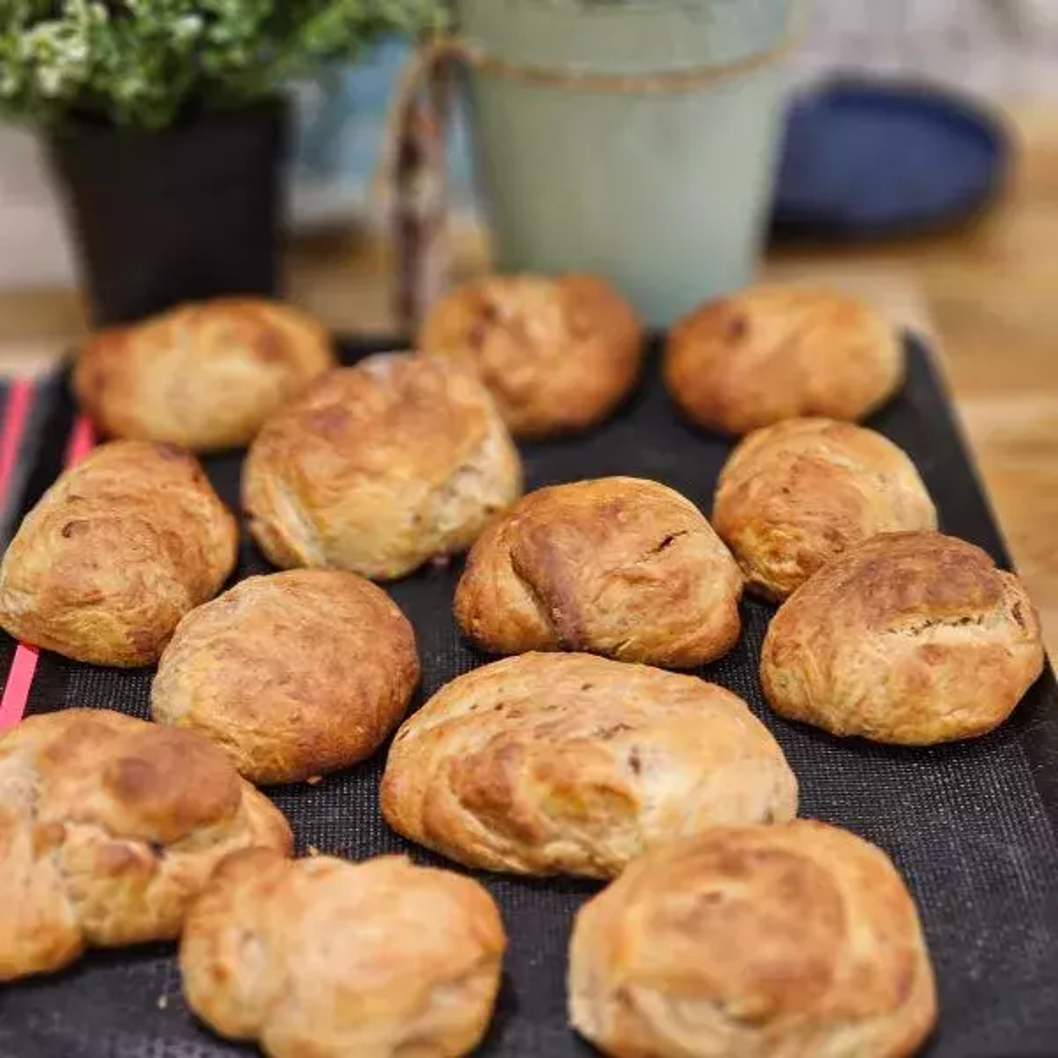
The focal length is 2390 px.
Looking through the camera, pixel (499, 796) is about 0.666 metres away.
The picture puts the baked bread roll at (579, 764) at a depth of 0.662 metres.
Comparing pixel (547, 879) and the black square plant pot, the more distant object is the black square plant pot.
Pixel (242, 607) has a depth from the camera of 0.718 metres.
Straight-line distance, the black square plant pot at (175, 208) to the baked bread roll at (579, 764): 0.327 metres.
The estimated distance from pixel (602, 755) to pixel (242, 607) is 0.127 metres.
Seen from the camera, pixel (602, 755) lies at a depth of 0.662 metres.
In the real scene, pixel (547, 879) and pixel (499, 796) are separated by 0.031 metres, point to point.
